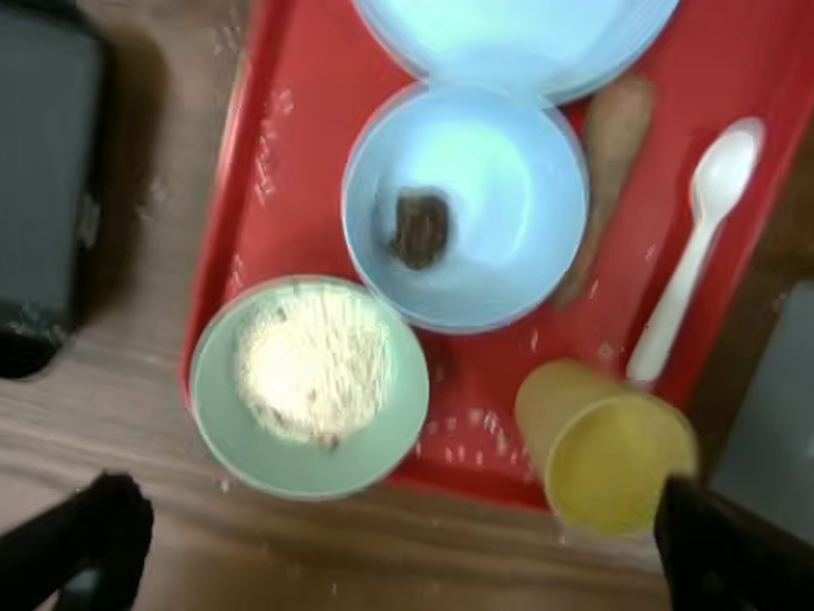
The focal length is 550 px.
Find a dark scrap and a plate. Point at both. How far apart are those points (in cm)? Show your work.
Dark scrap: pixel (423, 228), depth ≈ 29.1 cm
Plate: pixel (512, 34), depth ≈ 28.7 cm
Gap across the image ≈ 11.2 cm
Depth gap = 29.1 - 28.7 = 0.4 cm
Straight-line distance = √(gap across the image² + depth gap²) = √(11.2² + 0.4²) = 11.2 cm
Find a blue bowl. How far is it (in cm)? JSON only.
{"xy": [512, 170], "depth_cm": 29.3}
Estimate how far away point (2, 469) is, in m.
0.326
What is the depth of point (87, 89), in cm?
27.8
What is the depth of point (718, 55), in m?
0.302
